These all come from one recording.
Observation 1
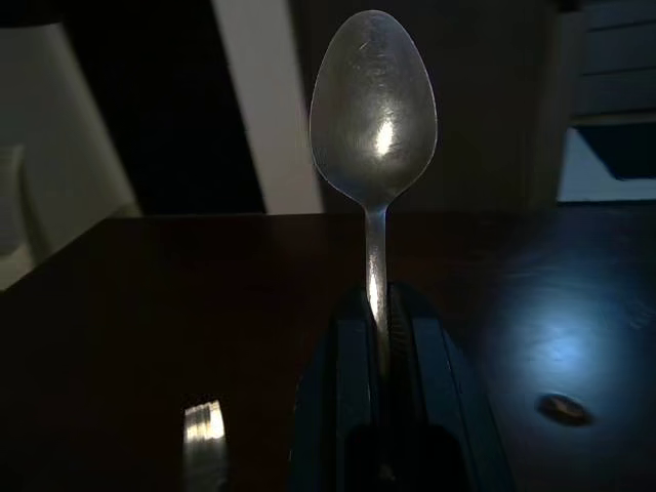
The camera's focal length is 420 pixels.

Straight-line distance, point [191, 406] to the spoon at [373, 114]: 23.6 cm.
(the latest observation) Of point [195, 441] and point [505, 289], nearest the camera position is point [195, 441].
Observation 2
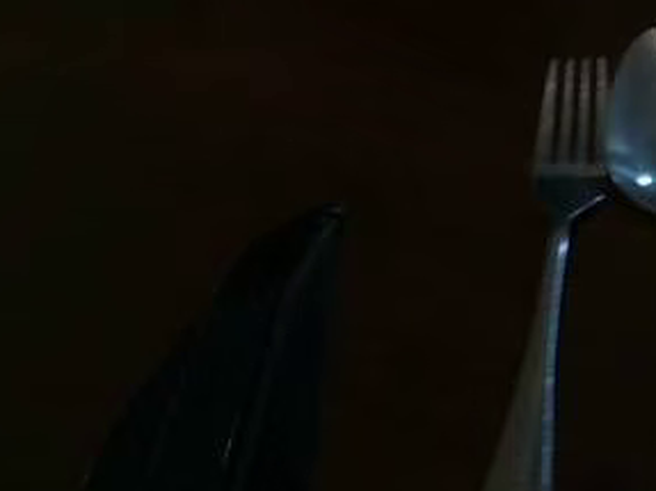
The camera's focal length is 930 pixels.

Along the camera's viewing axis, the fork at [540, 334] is 22.2 cm out.
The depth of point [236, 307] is 9.0 cm.
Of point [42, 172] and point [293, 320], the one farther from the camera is point [42, 172].
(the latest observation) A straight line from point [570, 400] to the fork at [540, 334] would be 1.9 cm long.
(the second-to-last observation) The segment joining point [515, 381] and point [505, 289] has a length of 9.5 cm.
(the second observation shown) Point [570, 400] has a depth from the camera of 20.8 cm.
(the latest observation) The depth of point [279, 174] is 30.1 cm.
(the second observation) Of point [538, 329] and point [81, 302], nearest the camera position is point [538, 329].
